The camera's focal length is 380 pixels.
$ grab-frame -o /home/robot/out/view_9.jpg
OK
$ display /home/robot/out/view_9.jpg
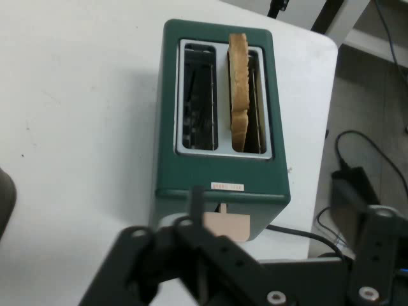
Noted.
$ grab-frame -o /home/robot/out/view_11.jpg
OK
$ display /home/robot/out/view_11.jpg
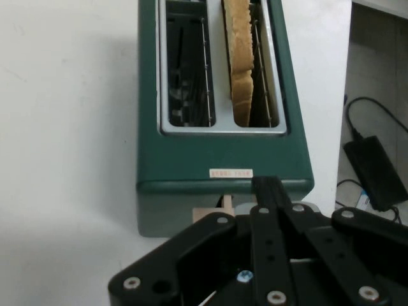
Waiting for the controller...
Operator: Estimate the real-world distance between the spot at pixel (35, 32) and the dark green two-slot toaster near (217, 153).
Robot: approx. 339 millimeters
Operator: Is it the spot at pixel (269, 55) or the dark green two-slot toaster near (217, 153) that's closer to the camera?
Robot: the dark green two-slot toaster near (217, 153)
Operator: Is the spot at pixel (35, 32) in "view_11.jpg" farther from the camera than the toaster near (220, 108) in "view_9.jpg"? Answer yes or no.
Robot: yes
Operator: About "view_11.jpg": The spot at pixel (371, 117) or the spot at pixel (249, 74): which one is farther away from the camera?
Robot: the spot at pixel (371, 117)
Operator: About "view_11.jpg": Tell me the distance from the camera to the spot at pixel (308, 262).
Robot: approx. 119 millimeters
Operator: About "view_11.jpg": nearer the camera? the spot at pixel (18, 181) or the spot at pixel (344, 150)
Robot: the spot at pixel (18, 181)
